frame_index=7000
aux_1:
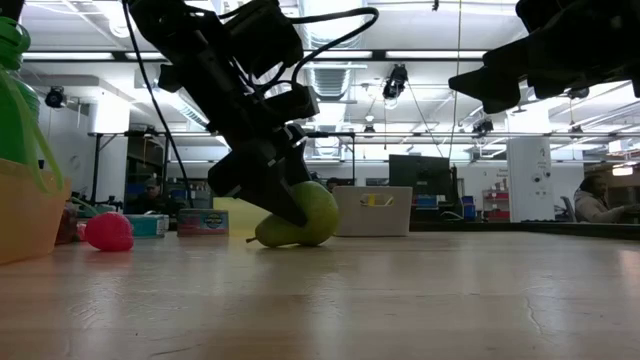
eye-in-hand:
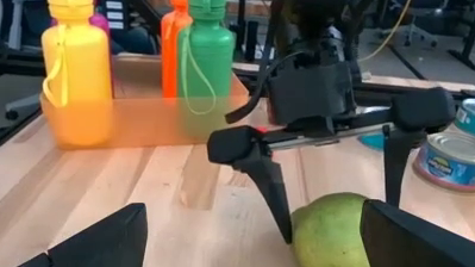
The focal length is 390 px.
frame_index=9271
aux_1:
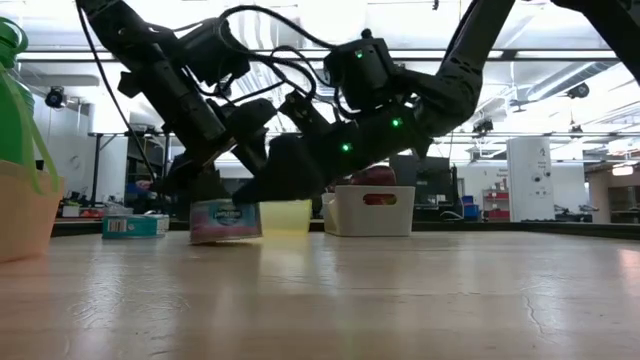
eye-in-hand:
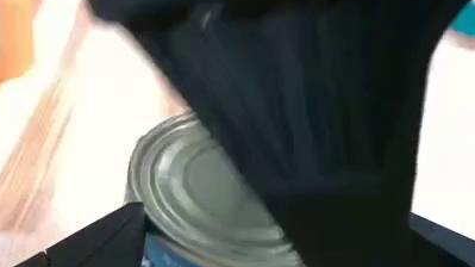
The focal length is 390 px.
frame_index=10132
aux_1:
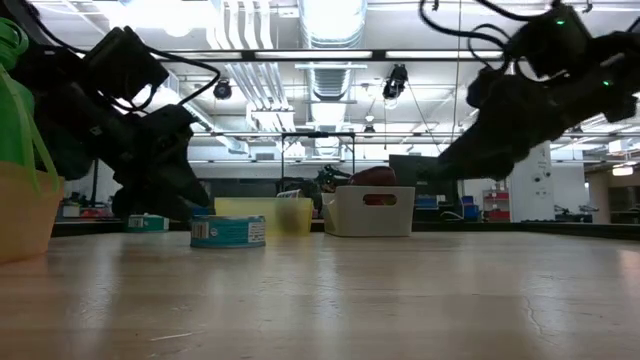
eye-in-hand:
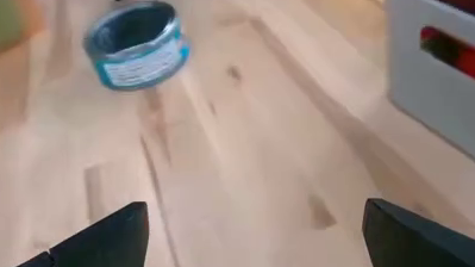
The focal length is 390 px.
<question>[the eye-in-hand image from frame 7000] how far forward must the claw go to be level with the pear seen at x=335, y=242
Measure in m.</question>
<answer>0.149</answer>
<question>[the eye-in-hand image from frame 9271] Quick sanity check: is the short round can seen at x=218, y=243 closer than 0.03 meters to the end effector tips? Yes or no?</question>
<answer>yes</answer>
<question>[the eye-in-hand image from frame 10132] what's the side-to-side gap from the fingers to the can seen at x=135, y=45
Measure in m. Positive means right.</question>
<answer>-0.084</answer>
